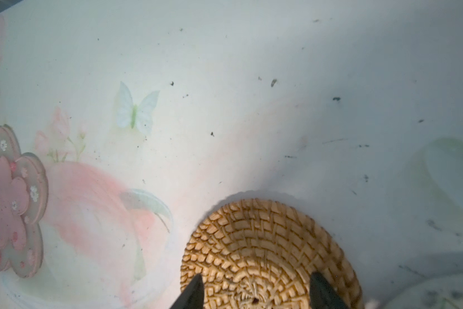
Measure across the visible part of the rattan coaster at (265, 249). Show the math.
Actual span ≈ 10.4 cm
Edges: (181, 266), (351, 266)
Span in the image = 351 - 181 = 170 px
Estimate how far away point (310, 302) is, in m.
0.073
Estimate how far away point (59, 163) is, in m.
0.175
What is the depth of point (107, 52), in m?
0.148
